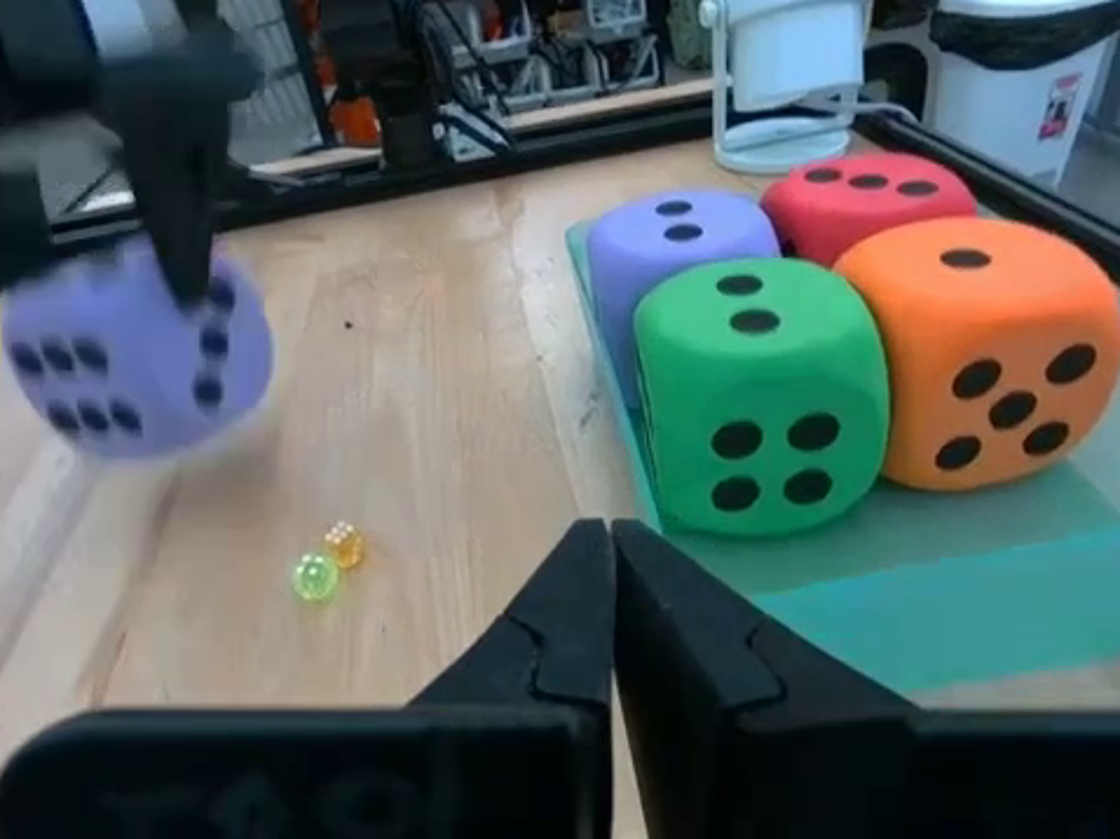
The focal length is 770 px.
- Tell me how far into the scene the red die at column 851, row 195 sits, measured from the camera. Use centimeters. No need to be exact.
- About 33 cm from the camera.
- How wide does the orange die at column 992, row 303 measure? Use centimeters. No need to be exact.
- Somewhere near 8 cm.
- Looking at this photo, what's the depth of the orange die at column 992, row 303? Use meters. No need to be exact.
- The camera is 0.25 m from the orange die at column 992, row 303.
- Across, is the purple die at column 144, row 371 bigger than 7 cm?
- Yes.
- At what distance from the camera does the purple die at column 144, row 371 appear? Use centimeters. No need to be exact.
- Roughly 32 cm.
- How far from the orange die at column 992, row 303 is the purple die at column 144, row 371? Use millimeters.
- Close to 322 mm.
